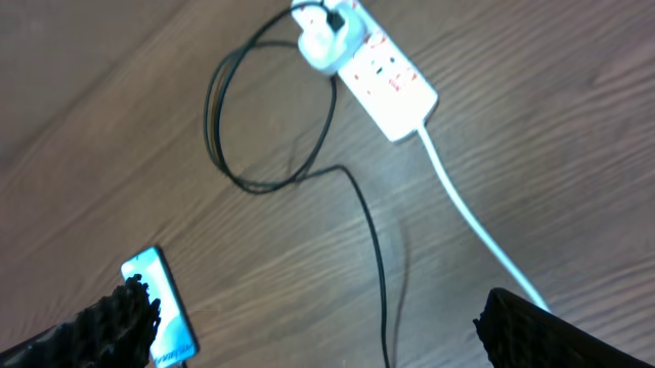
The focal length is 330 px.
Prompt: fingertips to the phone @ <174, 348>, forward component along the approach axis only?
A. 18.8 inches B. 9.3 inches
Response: B. 9.3 inches

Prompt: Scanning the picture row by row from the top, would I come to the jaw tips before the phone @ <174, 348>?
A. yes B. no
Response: A. yes

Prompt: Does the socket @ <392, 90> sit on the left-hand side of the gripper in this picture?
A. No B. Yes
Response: A. No

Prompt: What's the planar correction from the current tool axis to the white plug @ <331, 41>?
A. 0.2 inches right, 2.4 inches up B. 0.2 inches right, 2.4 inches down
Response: A. 0.2 inches right, 2.4 inches up

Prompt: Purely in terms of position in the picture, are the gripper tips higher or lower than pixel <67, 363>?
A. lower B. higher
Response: B. higher

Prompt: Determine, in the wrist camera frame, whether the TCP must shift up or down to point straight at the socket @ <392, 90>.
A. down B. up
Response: B. up

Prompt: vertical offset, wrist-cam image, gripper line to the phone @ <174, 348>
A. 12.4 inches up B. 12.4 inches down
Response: B. 12.4 inches down

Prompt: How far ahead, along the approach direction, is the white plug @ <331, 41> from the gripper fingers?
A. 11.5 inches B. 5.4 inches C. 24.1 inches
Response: A. 11.5 inches

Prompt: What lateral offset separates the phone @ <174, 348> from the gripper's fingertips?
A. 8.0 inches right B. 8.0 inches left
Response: B. 8.0 inches left

